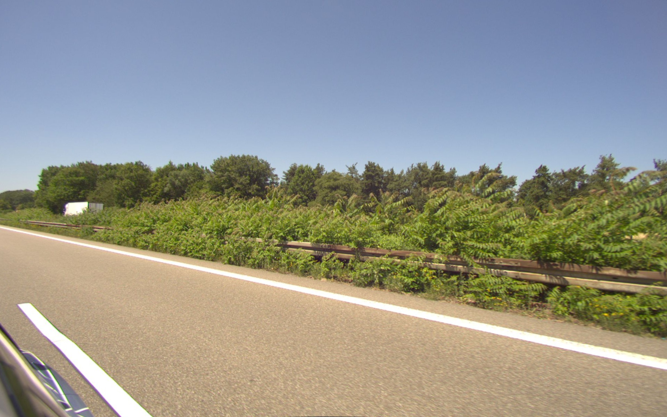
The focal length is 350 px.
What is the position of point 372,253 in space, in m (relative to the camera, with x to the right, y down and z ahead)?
(0.94, 0.96, 7.40)

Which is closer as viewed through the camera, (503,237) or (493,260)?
(493,260)

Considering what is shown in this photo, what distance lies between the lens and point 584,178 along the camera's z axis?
78.6m

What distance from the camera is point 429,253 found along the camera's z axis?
253 inches

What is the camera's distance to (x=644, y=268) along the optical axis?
460 centimetres

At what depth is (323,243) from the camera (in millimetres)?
8627

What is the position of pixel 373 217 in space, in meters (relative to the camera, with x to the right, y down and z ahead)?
(1.04, 0.22, 8.05)

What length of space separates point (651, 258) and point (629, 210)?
66 centimetres

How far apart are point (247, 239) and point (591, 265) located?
7.83 meters

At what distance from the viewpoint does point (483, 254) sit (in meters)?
5.89

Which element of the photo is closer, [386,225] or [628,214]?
[628,214]

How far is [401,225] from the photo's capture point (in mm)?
8600

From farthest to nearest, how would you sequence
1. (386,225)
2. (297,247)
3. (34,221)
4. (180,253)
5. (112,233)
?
(34,221) → (112,233) → (180,253) → (297,247) → (386,225)

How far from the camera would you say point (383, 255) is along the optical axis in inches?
274

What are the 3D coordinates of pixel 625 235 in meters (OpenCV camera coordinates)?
(4.18, 0.38, 4.86)

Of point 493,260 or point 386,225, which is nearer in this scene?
point 493,260

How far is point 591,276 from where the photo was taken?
4903mm

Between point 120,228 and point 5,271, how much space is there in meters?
8.10

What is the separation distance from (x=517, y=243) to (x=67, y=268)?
36.3 ft

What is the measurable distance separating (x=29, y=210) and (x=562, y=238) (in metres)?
49.4

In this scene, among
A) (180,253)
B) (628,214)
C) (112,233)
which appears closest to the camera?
(628,214)

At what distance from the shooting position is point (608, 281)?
4745 mm

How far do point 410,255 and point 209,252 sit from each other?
6.82 meters
